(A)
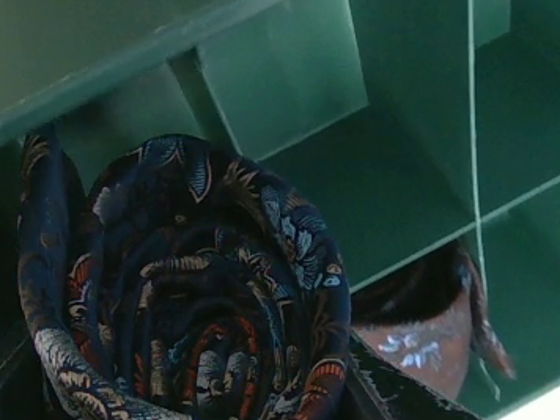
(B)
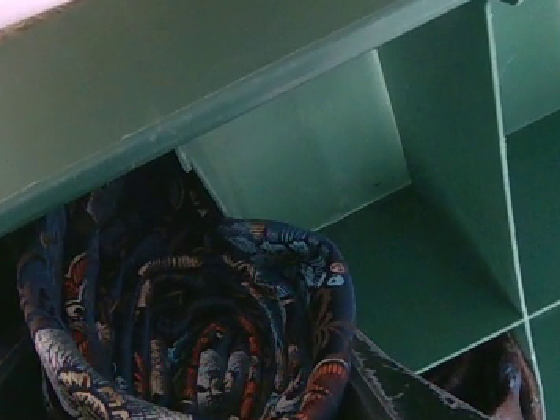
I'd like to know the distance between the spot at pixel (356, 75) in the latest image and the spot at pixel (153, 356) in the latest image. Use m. Around 0.113 metres, point to point.
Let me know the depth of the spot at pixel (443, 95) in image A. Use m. 0.196 metres.
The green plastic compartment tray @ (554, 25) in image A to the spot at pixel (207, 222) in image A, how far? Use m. My estimate is 0.142 metres.
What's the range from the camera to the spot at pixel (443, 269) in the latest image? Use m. Looks like 0.205 metres.
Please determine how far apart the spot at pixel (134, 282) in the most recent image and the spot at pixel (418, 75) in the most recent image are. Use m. Just about 0.101 metres.
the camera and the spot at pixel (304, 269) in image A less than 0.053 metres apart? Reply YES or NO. NO.
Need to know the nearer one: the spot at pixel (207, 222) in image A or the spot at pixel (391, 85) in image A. The closer one is the spot at pixel (207, 222) in image A.
